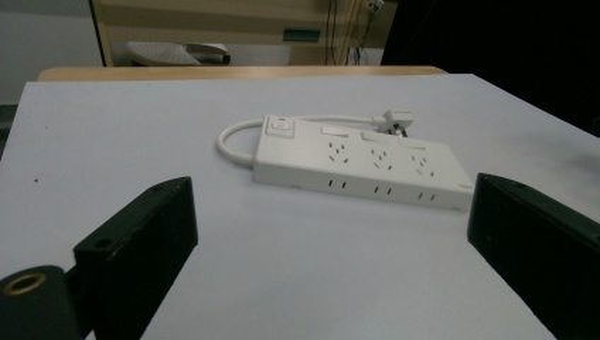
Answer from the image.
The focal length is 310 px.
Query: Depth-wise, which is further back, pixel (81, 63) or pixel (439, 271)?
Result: pixel (81, 63)
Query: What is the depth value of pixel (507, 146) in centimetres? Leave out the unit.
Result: 43.9
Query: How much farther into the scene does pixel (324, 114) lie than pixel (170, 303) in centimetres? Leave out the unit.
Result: 23.2
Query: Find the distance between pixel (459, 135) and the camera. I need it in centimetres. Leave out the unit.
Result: 43.8
